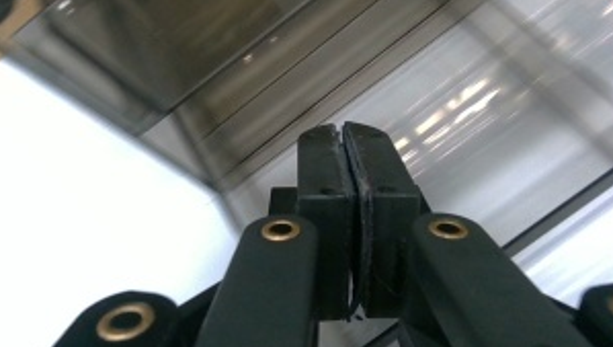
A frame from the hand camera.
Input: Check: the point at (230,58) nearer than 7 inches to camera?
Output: yes
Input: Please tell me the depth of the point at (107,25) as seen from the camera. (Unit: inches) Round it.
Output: 3 inches
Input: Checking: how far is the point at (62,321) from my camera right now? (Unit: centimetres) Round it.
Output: 14 centimetres
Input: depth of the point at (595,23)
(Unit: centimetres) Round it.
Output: 11 centimetres
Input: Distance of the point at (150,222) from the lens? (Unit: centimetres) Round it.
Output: 14 centimetres
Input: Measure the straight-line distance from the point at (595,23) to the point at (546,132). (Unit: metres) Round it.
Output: 0.03 metres
